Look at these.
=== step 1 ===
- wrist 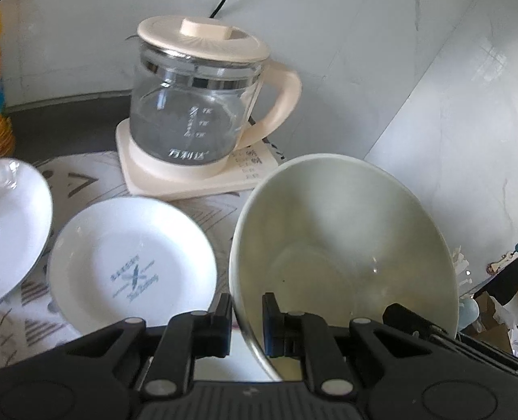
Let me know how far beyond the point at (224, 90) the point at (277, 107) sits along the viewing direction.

Approximately 10 cm.

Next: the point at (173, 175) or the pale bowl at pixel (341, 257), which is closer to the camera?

That's the pale bowl at pixel (341, 257).

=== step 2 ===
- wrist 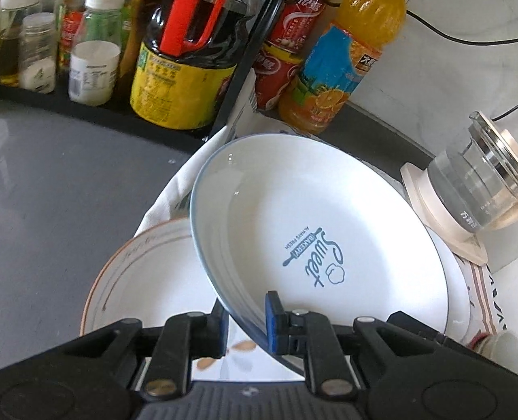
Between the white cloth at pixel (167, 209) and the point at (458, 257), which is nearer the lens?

The white cloth at pixel (167, 209).

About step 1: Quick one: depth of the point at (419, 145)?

It's roughly 83 cm from the lens.

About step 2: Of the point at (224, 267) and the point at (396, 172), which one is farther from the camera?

I'd go with the point at (396, 172).

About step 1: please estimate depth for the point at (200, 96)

It's roughly 29 cm from the lens.

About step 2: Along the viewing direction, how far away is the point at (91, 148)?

27 cm or so.

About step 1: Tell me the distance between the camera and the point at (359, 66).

Looks like 63 cm.

